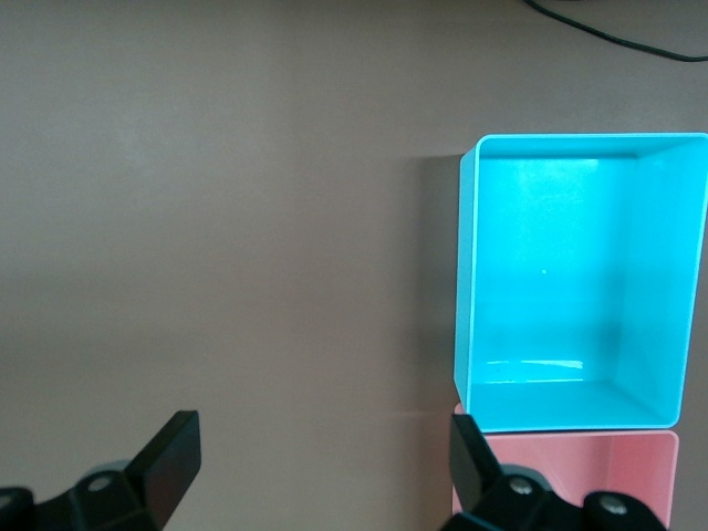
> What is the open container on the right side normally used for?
Holding or storing things
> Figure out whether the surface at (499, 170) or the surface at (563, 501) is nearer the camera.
surface at (563, 501)
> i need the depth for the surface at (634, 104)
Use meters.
0.507
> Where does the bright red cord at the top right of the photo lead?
The cord at the top right is black, not red, and it runs out of view.
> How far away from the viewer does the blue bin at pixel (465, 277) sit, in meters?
0.486
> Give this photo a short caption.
Empty blue bin beside a pink one
